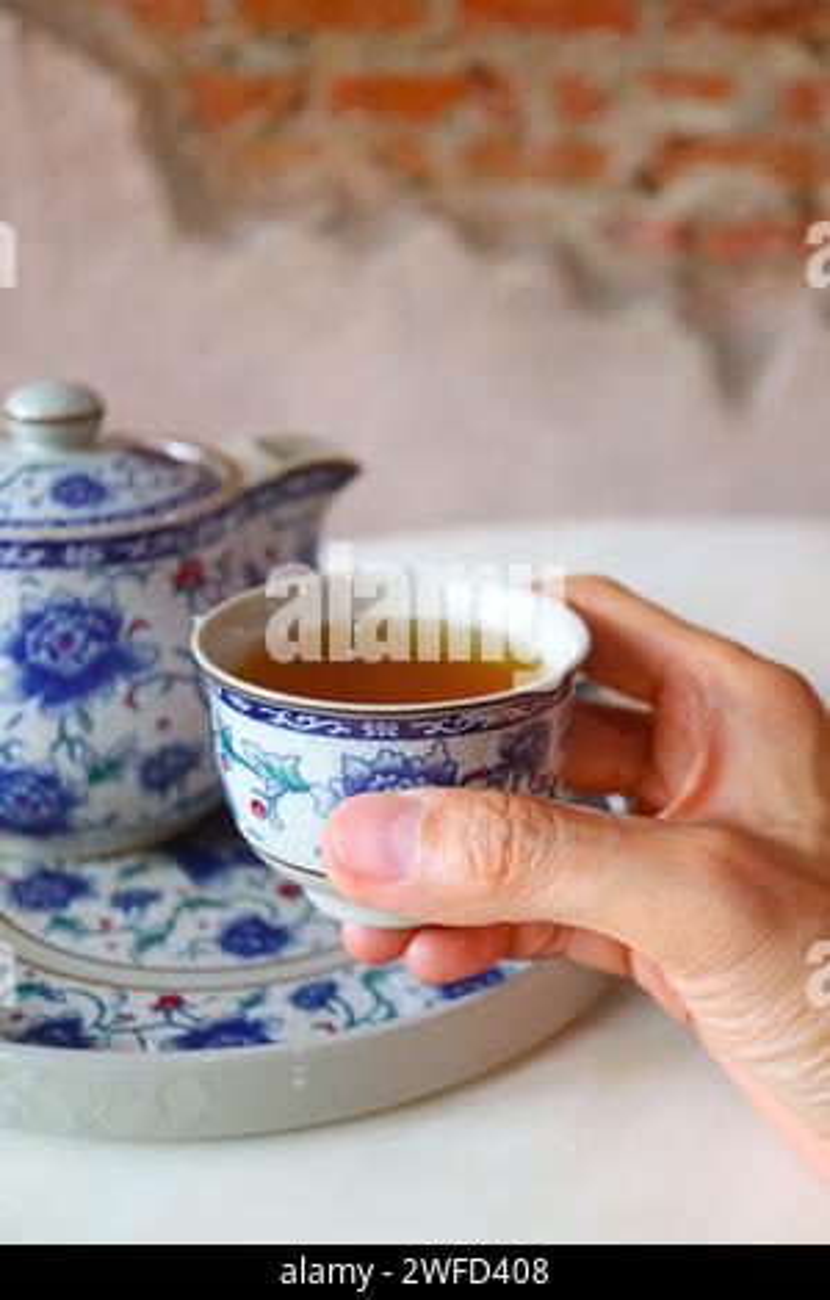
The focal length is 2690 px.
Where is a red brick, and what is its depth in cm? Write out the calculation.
Pixel: (419, 92)
Edges: (330, 95), (510, 89)
Size in pixels = sqrt((510 - 330)**2 + (95 - 89)**2) = 180 px
Real size ~ 18.0 cm
Distance = focal length * real size / size in pixels = 2690 * 18.0 / 180 = 269.0 cm
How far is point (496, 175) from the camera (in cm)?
274.2
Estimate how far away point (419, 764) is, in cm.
114.8
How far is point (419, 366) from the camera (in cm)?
280.1
